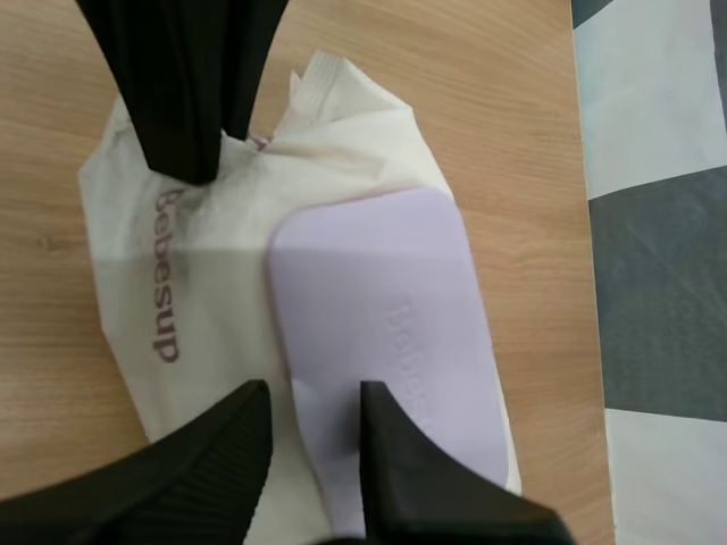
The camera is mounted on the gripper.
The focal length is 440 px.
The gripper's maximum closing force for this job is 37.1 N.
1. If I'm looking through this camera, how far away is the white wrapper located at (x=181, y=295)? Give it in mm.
121mm
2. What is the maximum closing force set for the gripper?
37.1 N
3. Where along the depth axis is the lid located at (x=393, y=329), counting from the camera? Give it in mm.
134mm
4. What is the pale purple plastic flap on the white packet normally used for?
It covers the packet's opening and keeps the contents sealed.
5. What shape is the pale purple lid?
Rectangle with rounded corners
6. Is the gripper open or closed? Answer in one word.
Open
